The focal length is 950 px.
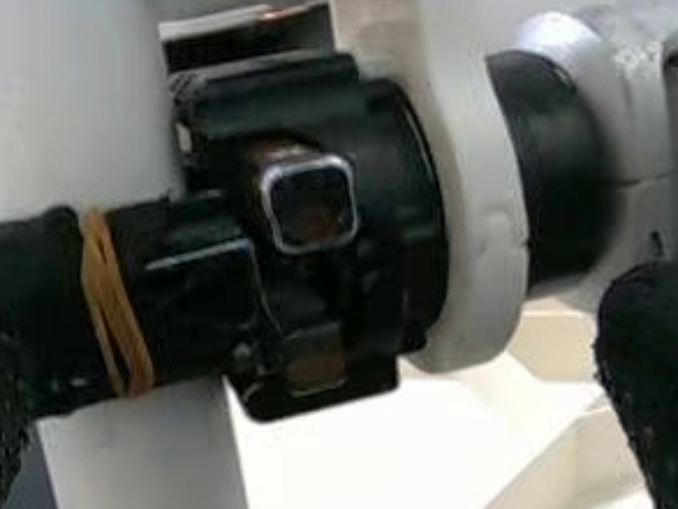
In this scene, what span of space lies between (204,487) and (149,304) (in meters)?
0.044

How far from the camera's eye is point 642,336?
9.6 cm

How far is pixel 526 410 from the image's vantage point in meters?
0.434

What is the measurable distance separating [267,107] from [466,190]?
3.4 cm

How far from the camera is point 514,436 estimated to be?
16.47 inches

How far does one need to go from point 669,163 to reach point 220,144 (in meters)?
0.081

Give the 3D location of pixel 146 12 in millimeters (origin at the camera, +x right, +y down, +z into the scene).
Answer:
(-30, -38, 146)

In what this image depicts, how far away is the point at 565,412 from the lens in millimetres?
430

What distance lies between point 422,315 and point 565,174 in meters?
0.036

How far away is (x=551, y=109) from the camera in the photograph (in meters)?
0.169

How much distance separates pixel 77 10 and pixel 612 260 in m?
0.105

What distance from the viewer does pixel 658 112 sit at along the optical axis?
0.553ft

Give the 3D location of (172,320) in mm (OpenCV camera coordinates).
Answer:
(-24, 9, 136)

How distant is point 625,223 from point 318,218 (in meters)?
0.065

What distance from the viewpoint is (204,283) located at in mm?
136

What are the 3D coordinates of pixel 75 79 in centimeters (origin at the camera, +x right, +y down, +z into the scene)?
(-4.0, -2.7, 14.0)

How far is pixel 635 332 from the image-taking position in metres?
0.097

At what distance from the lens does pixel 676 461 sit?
0.090 metres
